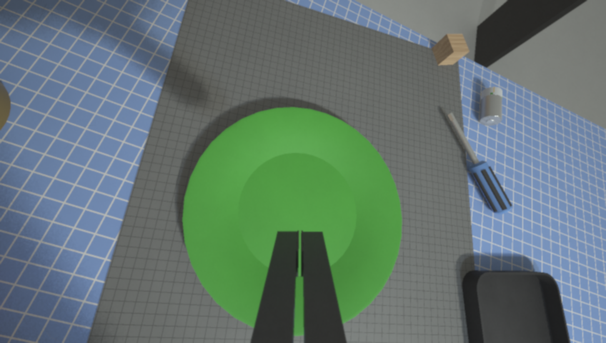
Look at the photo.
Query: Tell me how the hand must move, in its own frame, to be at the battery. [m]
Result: right by 0.269, up by 0.097, forward by 0.240
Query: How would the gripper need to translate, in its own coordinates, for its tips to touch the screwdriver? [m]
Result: right by 0.236, up by 0.005, forward by 0.193
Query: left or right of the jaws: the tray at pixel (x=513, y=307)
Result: right
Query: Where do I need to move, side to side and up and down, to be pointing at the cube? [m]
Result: right by 0.211, up by 0.177
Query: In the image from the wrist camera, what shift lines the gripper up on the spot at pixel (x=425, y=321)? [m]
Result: right by 0.136, down by 0.144
